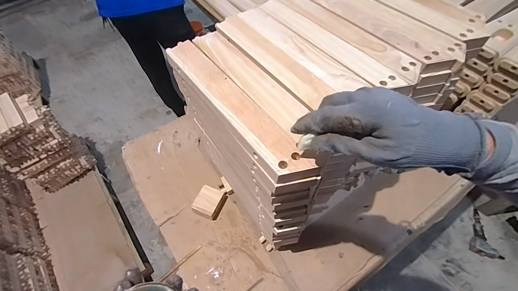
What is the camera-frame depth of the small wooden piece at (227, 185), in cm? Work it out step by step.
Edges: (220, 177), (231, 194)
Physical span across the view ≈ 5.0 cm
Apparent span = √((231 - 220)² + (194 - 177)²) = 20 px
Focal length ≈ 250 px
Distance from the camera = focal length × physical span / apparent span = 250 × 5.0 / 20 = 62.5 cm
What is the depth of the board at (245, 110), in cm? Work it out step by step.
Edges: (167, 52), (303, 179)
Physical span across the view ≈ 24.5 cm
Apparent span = √((303 - 167)² + (179 - 52)²) = 186 px
Distance from the camera = focal length × physical span / apparent span = 250 × 24.5 / 186 = 32.9 cm
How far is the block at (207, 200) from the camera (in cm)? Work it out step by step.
Edges: (216, 188), (202, 216)
Physical span across the view ≈ 7.4 cm
Apparent span = √((216 - 202)² + (216 - 188)²) = 31 px
Distance from the camera = focal length × physical span / apparent span = 250 × 7.4 / 31 = 59.7 cm
